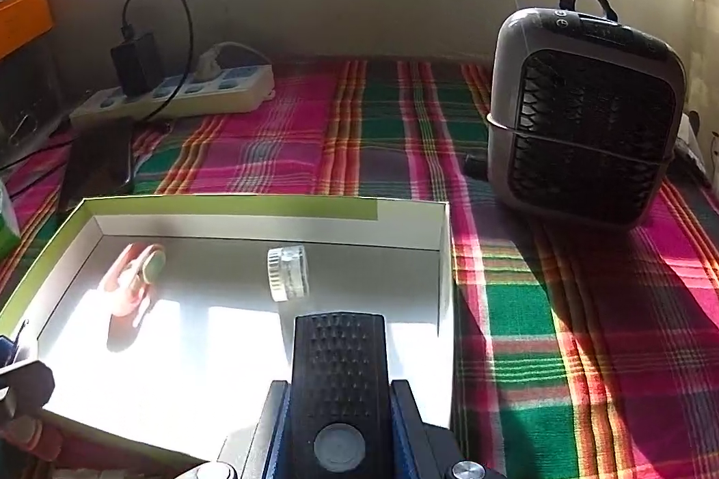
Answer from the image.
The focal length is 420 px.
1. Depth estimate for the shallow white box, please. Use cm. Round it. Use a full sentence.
From where the picture was taken, the shallow white box is about 20 cm away.
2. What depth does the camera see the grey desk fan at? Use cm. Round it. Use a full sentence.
The camera is separated from the grey desk fan by 18 cm.
